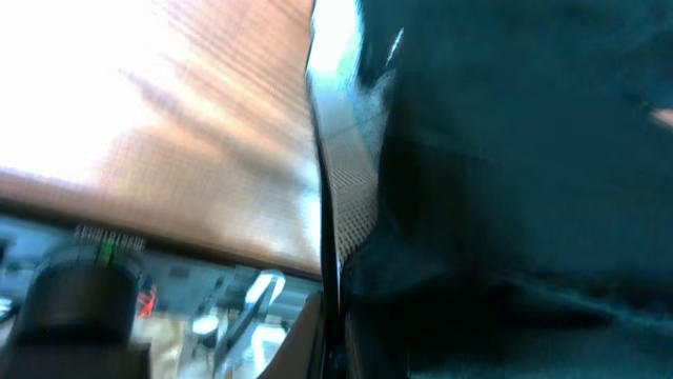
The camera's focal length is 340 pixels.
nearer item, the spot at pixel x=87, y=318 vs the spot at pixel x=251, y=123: the spot at pixel x=87, y=318
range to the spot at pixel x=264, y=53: 8.7 in
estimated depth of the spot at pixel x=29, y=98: 7.8 in
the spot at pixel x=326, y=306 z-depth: 3.5 in
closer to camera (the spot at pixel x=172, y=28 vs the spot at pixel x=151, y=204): the spot at pixel x=172, y=28
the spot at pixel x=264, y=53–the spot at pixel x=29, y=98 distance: 5.5 in
